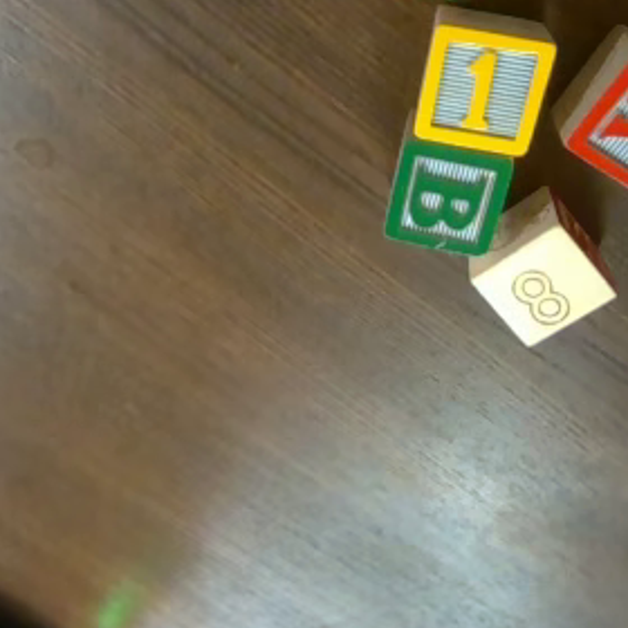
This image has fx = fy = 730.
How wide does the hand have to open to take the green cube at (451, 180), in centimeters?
3.0 centimeters
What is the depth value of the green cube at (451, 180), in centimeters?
Around 19.7 centimeters.
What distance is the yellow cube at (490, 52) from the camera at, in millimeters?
It's roughly 179 millimeters from the lens.
